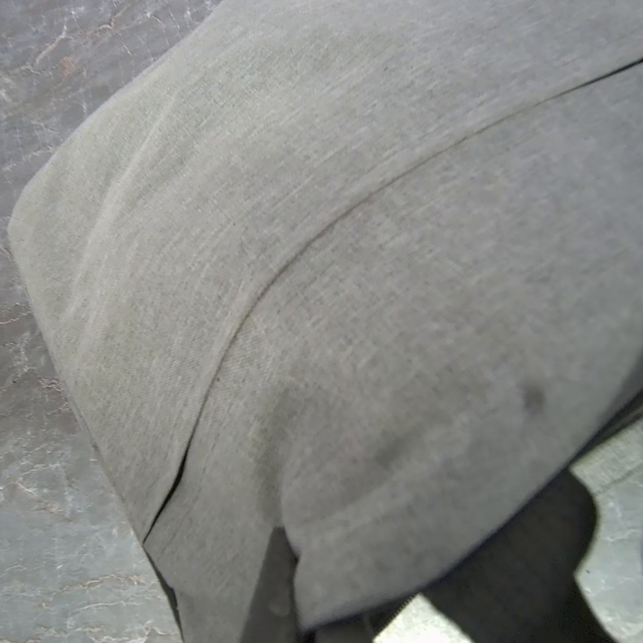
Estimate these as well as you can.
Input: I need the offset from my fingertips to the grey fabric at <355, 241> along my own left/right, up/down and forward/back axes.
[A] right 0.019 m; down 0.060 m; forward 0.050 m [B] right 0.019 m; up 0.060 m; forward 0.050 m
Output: B
